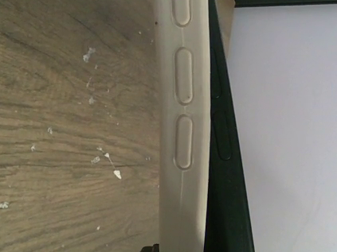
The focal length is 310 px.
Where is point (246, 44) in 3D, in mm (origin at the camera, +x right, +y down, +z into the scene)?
(201, -210, 815)

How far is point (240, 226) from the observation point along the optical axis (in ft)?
0.26

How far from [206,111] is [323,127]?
0.74m

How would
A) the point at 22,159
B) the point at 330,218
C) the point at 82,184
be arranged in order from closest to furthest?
the point at 22,159 → the point at 82,184 → the point at 330,218

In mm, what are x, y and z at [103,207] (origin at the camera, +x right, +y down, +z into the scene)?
(-78, 100, 374)

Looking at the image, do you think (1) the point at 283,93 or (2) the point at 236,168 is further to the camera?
(1) the point at 283,93

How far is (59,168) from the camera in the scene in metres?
0.30

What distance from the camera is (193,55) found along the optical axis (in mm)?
68

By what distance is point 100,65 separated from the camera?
1.128 feet

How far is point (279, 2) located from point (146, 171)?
0.58 meters

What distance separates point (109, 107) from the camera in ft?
1.20

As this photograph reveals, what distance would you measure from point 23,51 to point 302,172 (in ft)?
2.17

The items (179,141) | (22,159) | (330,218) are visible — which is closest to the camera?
(179,141)

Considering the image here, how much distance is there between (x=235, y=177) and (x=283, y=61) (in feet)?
2.49

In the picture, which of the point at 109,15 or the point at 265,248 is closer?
the point at 109,15

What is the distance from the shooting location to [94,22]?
1.078 feet

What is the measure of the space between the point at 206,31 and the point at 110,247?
1.261ft

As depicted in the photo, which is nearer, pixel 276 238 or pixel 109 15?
pixel 109 15

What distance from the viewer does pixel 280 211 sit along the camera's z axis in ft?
2.42

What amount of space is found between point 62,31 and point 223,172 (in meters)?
0.26

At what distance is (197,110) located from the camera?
6.8cm

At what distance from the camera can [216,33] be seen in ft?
0.27

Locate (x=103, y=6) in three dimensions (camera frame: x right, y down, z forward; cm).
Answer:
(-6.9, -12.5, 34.0)
